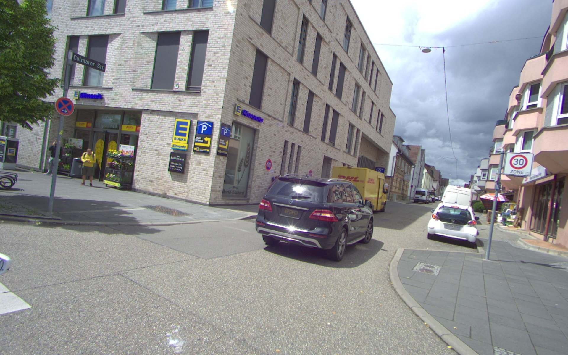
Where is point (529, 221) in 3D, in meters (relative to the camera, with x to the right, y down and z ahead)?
(14.48, 2.05, 17.27)

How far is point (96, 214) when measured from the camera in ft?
24.6

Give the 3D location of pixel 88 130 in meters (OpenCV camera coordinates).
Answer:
(-10.75, -2.89, 15.92)

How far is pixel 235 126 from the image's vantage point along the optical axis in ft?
43.7

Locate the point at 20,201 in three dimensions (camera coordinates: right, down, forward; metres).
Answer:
(-7.00, 0.41, 7.70)

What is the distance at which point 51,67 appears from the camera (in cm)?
718

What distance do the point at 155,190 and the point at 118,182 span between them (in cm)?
191

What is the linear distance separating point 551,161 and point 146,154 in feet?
54.4

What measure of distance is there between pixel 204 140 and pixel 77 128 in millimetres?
9681

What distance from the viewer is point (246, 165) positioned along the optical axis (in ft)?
45.1

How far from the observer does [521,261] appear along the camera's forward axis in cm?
841

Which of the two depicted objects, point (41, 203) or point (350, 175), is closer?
point (41, 203)

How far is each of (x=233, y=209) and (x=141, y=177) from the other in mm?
4629

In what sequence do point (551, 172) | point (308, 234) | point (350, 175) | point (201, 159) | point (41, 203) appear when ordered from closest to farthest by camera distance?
1. point (308, 234)
2. point (41, 203)
3. point (201, 159)
4. point (551, 172)
5. point (350, 175)

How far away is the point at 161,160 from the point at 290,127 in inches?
276

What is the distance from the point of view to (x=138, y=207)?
928 cm

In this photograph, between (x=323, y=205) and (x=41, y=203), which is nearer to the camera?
(x=323, y=205)

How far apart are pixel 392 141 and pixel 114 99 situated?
33416 mm

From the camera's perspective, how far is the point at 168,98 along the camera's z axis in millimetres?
12610

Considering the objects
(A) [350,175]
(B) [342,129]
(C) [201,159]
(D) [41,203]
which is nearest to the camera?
(D) [41,203]

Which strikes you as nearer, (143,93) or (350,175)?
(143,93)

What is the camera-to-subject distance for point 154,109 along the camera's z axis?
42.2 ft

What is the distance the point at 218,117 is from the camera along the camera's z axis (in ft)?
38.3
